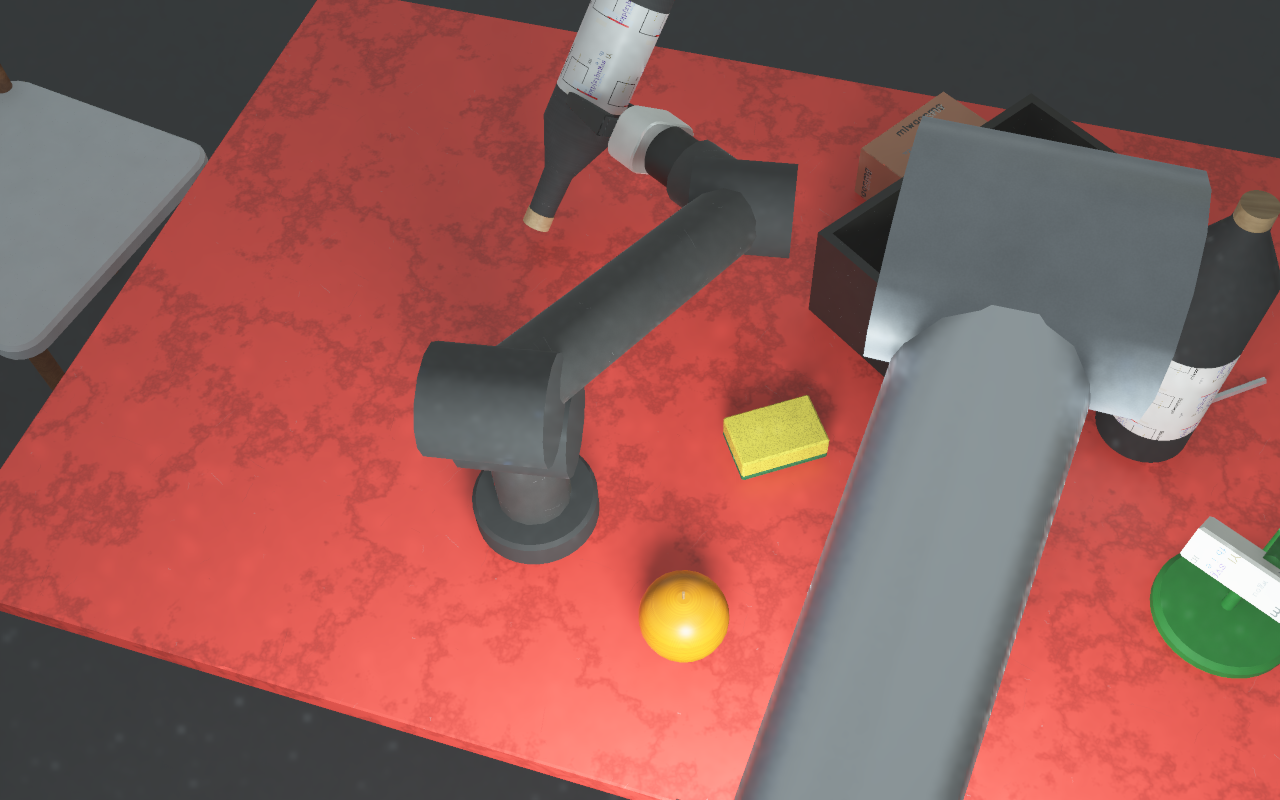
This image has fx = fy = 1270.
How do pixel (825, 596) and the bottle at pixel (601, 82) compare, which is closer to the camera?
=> pixel (825, 596)
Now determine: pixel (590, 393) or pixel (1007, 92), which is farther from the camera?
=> pixel (1007, 92)
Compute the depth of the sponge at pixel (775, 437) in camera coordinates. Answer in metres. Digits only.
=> 1.20
